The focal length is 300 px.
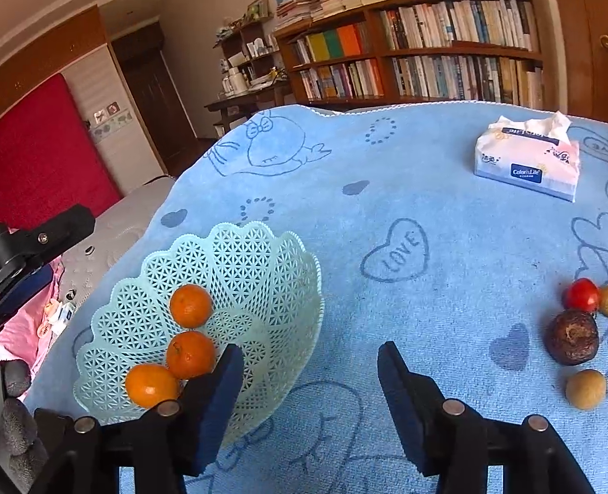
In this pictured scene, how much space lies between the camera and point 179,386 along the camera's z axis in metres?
0.196

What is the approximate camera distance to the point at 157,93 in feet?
15.057

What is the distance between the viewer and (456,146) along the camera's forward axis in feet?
1.205

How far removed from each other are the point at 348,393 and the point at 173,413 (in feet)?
0.439

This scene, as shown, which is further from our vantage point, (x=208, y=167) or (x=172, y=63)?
(x=172, y=63)

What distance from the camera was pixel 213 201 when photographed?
0.373 m

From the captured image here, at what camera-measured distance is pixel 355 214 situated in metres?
0.317

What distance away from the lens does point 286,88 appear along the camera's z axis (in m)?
1.930

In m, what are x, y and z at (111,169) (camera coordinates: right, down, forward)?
(-2.246, -0.945, 2.930)

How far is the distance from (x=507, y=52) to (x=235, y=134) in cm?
107.4

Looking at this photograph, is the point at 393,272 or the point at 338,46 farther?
the point at 338,46

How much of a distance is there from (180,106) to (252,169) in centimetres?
574.5

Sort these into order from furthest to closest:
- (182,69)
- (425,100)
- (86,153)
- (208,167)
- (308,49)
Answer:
(182,69), (86,153), (308,49), (425,100), (208,167)

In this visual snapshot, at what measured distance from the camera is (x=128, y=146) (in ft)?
9.853

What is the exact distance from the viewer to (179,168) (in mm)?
3867

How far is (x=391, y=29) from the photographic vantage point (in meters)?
1.152

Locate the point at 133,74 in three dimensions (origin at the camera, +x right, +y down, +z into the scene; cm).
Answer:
(-300.0, -312.2, 407.6)

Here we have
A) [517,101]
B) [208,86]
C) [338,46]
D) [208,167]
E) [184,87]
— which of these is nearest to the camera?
[208,167]

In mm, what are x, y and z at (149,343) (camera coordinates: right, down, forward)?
(-145, 88, 245)

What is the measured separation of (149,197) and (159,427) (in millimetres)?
2164

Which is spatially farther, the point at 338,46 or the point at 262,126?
the point at 338,46

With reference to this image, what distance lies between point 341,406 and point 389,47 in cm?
158.7

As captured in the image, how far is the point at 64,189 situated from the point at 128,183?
85.7cm
